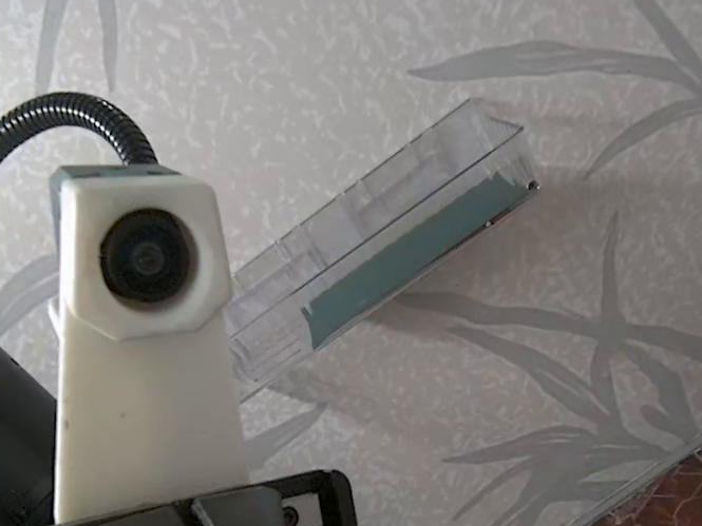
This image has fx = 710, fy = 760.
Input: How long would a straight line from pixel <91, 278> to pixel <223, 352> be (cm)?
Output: ~3.6 centimetres.
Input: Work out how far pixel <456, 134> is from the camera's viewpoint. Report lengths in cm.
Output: ~69.9 centimetres.
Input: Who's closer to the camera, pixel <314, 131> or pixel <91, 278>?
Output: Pixel <91, 278>.
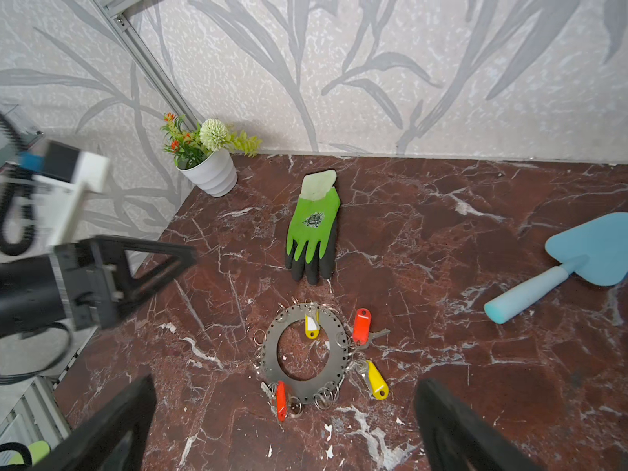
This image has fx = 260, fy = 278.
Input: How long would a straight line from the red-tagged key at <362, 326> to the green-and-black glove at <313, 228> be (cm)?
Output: ~19.0 centimetres.
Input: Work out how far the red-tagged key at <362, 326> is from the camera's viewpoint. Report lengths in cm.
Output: ~39.9 centimetres.
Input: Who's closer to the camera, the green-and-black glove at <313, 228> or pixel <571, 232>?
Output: Pixel <571, 232>.
